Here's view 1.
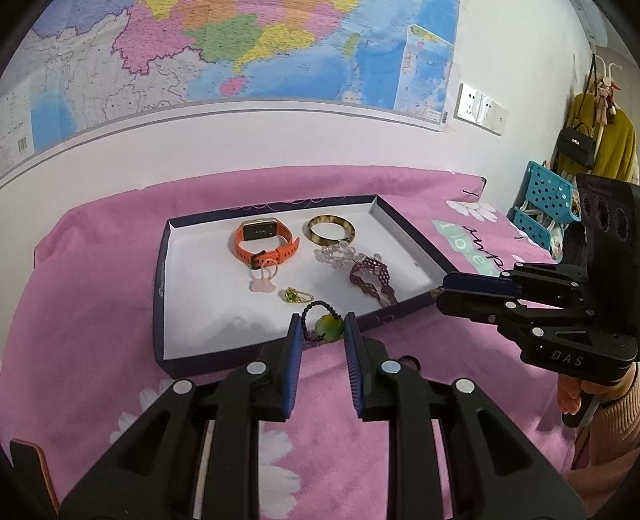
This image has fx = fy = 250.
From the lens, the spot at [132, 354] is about 6.0 inches away.
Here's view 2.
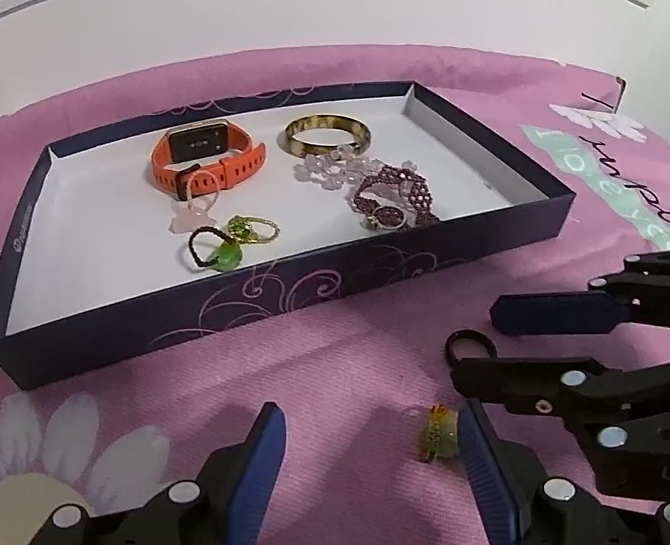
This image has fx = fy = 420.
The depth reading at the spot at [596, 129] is 15.4 inches.
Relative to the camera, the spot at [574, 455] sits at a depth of 5.1 inches.
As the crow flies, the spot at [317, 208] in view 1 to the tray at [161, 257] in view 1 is 8.2 inches.
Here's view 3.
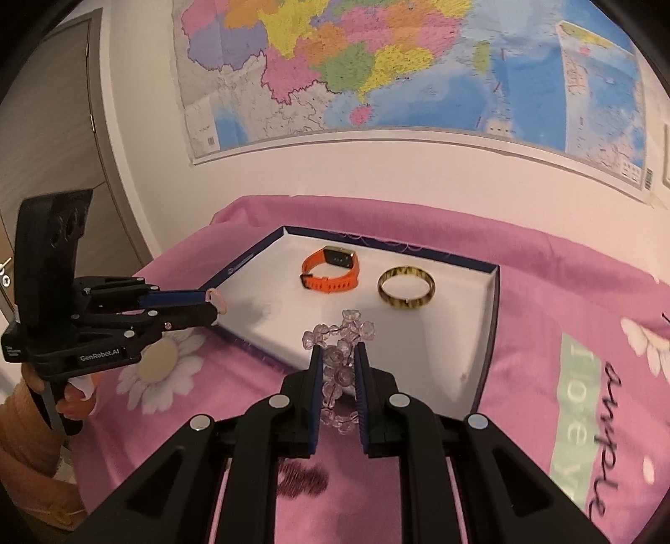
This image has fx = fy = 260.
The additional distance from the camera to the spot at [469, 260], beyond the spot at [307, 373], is 6.0 inches.
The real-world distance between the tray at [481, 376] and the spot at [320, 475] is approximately 5.1 inches.
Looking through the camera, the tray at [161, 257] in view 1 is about 8.2 inches away.
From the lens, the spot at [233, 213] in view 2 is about 8.9 inches away.
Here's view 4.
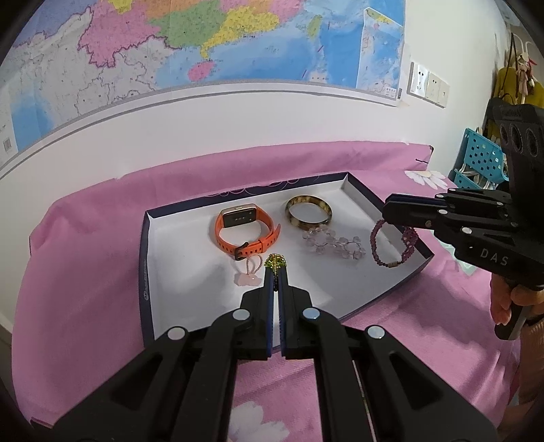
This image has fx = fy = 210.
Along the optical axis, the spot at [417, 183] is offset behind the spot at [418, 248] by 6.4 inches.
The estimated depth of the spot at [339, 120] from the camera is 14.1 inches.
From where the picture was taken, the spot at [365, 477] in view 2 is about 4.9 inches away.
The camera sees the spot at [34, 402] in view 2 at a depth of 5.3 inches.
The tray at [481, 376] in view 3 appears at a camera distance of 6.1 inches.
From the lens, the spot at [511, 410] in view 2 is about 4.9 inches away.
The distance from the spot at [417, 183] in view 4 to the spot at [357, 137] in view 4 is 6.6 inches.
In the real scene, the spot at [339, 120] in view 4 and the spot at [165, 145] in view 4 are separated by 12.3 inches, point to point.
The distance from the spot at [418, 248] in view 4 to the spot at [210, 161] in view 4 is 12.4 inches.
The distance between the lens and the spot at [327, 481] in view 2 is 4.9 inches.
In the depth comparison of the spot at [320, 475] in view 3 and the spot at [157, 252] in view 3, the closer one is the spot at [320, 475] in view 3.
